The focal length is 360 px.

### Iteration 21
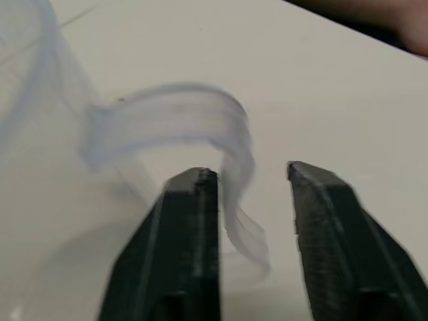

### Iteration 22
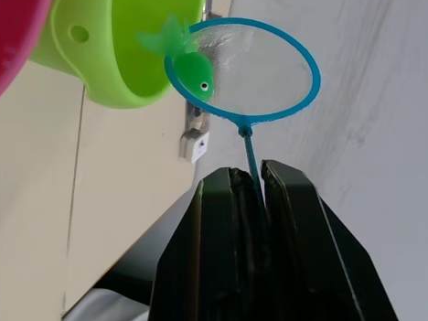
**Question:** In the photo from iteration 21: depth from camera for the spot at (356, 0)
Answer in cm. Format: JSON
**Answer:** {"estimate_cm": 34.0}

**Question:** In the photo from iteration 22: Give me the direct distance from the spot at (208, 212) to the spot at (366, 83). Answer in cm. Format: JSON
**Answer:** {"estimate_cm": 61.5}

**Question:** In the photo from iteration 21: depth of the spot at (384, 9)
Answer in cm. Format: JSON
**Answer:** {"estimate_cm": 33.8}

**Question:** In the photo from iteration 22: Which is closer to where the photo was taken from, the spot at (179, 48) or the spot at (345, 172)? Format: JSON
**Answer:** {"estimate": "spot at (179, 48)"}

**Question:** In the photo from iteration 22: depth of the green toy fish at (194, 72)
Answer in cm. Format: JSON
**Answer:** {"estimate_cm": 17.4}

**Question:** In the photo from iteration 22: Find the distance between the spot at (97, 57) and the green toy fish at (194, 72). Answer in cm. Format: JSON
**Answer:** {"estimate_cm": 4.5}

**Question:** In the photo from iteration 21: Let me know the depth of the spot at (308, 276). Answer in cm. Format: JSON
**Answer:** {"estimate_cm": 7.9}

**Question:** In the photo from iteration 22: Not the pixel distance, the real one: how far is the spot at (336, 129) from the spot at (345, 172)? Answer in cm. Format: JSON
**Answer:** {"estimate_cm": 8.4}

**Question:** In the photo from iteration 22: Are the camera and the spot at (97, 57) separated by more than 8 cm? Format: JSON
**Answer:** {"estimate": true}

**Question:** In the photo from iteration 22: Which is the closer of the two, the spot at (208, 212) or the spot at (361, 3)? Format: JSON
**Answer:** {"estimate": "spot at (208, 212)"}

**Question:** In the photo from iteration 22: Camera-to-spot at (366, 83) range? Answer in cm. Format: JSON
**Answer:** {"estimate_cm": 60.7}

